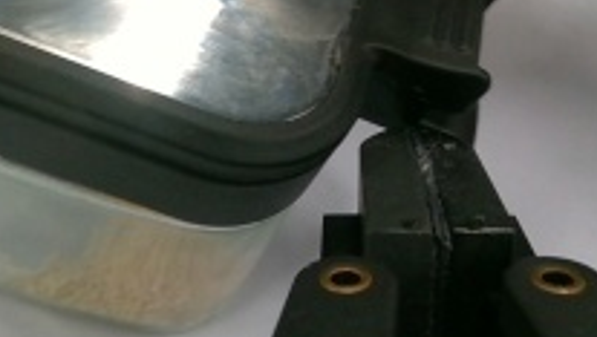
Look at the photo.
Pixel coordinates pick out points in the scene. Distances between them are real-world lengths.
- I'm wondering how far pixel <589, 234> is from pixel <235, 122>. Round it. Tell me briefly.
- The straight-line distance between pixel <235, 122> and pixel <589, 234> is 16 centimetres.
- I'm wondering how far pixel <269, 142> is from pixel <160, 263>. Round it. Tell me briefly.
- The straight-line distance between pixel <160, 263> and pixel <269, 142> is 4 centimetres.
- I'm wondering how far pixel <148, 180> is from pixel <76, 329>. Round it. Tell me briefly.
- The straight-line distance between pixel <76, 329> and pixel <148, 180> is 7 centimetres.
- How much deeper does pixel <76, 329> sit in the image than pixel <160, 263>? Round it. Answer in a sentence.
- Seen from the camera, pixel <76, 329> lies further off than pixel <160, 263> by about 3 centimetres.
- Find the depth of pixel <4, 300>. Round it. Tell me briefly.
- Pixel <4, 300> is at a depth of 14 centimetres.
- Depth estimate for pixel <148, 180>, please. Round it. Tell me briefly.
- In camera coordinates, pixel <148, 180> has a depth of 8 centimetres.
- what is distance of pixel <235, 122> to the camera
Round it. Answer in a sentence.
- Relative to the camera, pixel <235, 122> sits at a depth of 8 centimetres.
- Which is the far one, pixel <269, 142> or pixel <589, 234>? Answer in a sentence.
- Between pixel <269, 142> and pixel <589, 234>, the one lying at greater depth is pixel <589, 234>.
